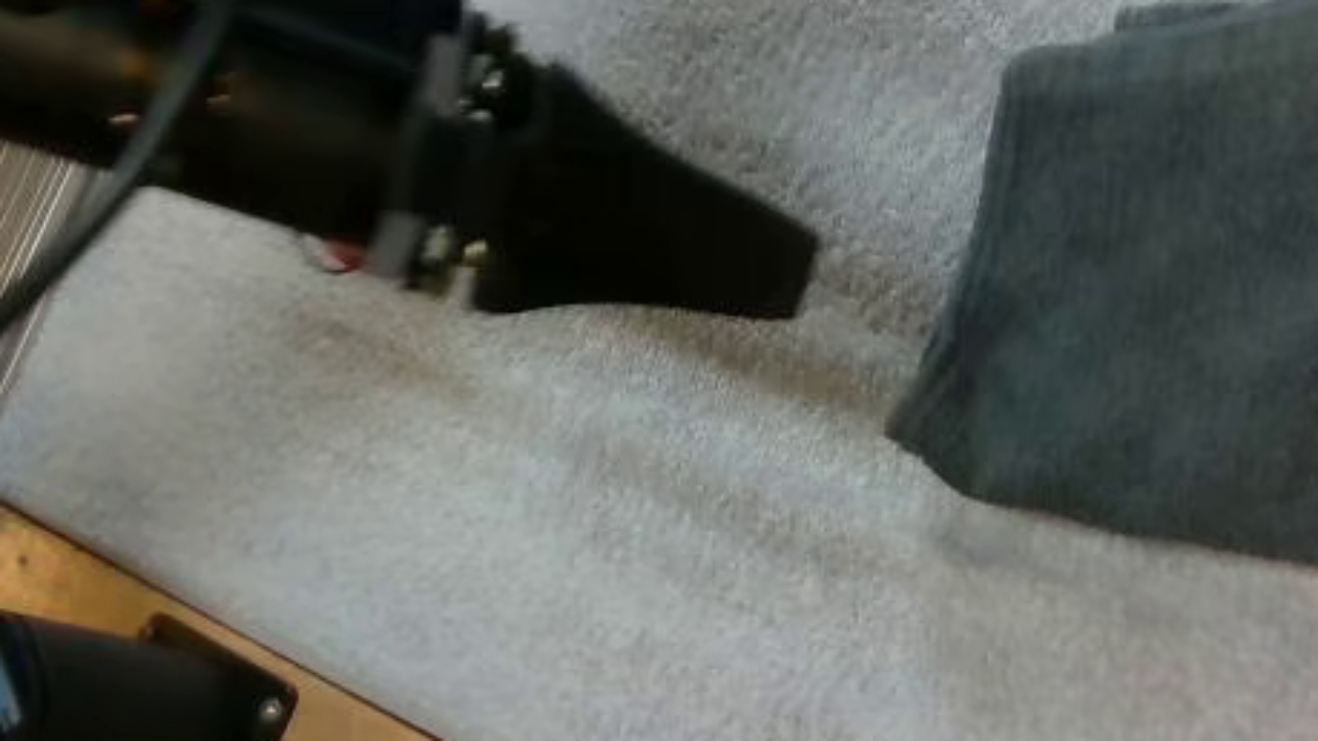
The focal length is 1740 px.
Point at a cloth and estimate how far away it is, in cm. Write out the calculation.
Position in the image: (1253, 317)
Edge pixels: (1199, 540), (1282, 0)
Size in the image = √((1282 - 1199)² + (540 - 0)²) = 546 px
Actual size ≈ 14.5 cm
Distance from the camera = focal length × actual size / size in the image = 1740 × 14.5 / 546 = 46.2 cm
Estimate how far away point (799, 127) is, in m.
0.556
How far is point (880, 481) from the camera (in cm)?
50.9
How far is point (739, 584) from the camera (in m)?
0.524
